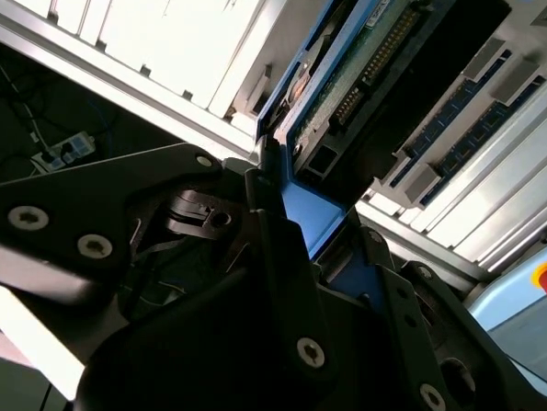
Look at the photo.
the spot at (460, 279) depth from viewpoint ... 16.7 in
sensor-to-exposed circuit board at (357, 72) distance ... 4.8 in
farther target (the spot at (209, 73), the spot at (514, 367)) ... the spot at (209, 73)
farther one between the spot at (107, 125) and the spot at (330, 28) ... the spot at (107, 125)
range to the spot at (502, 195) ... 14.4 in
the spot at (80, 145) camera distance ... 47.6 in
